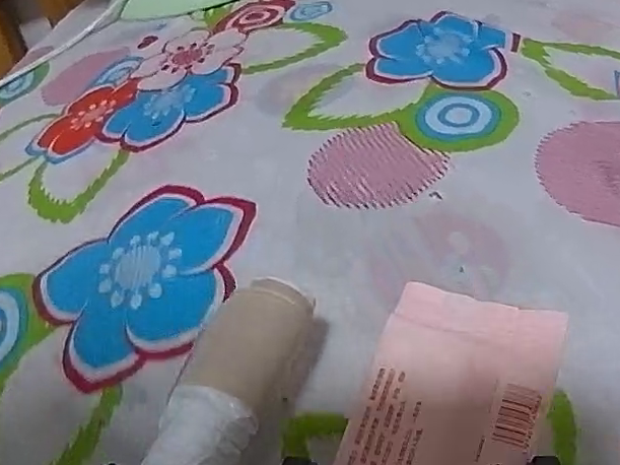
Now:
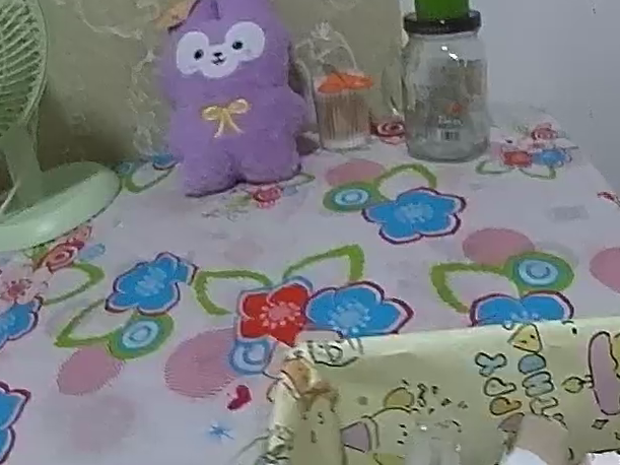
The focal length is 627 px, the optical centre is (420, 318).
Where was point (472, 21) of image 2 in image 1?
out of view
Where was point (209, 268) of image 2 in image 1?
[538, 38]
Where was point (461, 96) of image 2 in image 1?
out of view
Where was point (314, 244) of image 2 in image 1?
out of view
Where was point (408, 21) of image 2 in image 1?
out of view
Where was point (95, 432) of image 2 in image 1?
[429, 280]
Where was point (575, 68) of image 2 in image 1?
out of view
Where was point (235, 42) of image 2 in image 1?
out of view
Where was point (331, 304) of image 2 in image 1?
out of view
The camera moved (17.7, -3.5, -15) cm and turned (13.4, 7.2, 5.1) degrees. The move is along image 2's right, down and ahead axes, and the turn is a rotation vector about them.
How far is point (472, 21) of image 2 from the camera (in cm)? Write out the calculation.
Match in image 1: out of view, so can't triangulate
Estimated depth: about 52.5 cm
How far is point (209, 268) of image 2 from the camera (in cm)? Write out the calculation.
Match in image 1: (538, 38)
Lens distortion: too large to triangulate
Estimated depth: about 47.5 cm
